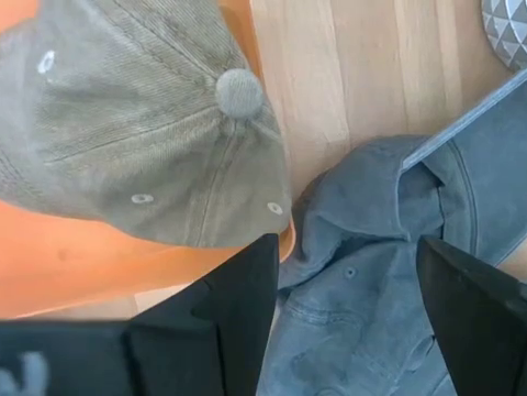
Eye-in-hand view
(1) how much to nudge the hand left or right for the crumpled blue-grey denim cap located at (403, 253)
Report lengths in millimeters. Leave out the unit. Count right as positive.
Solution: 47
(2) Please estimate how far the crumpled blue-grey denim cap located at (403, 253) lies ahead of the gripper tips along its pointing axis. Report lengths in millimeters. Leave out the unit.
Solution: 105
